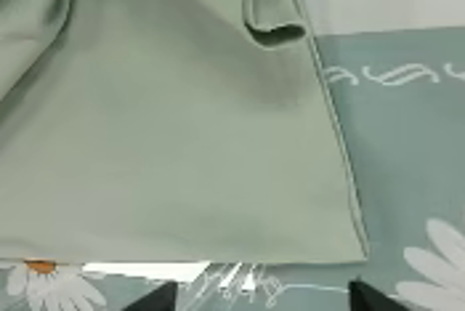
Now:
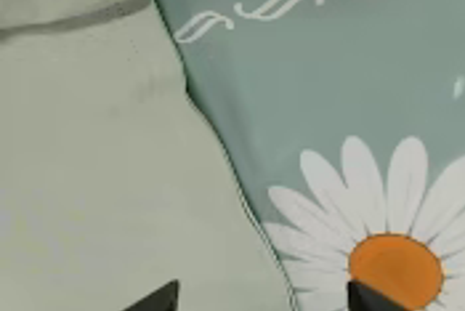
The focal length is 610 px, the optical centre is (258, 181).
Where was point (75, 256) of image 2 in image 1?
[219, 242]
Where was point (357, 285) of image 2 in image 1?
on the gripper
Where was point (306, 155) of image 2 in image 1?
out of view
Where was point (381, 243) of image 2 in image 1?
out of view
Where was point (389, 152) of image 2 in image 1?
out of view
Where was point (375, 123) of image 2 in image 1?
out of view
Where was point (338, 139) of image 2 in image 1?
out of view
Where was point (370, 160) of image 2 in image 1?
out of view
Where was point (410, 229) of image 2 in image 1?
out of view
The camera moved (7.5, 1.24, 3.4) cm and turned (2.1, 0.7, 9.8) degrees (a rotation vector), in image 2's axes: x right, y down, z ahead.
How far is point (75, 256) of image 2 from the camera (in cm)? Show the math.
Same point in image 1: (219, 242)
Lens distortion: small
Without the rotation = (219, 242) rotated by (-2.1, -0.7, -9.8) degrees = (224, 271)
Shift in x = 224 - 75 = 149 px
Pixels from centre = 224 - 258 = -34 px
Depth = (focal length * move right - pixels from centre * move ahead) / shift = (610 * 7.5 - (-34) * 3.4) / 149 = (4575 - (-115.6)) / 149 = 4690.6 / 149 = 31.5 cm
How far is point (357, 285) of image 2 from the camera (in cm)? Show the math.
Same point in image 1: it moves with the camera, so can't triangulate
Depth ~ 19.1 cm
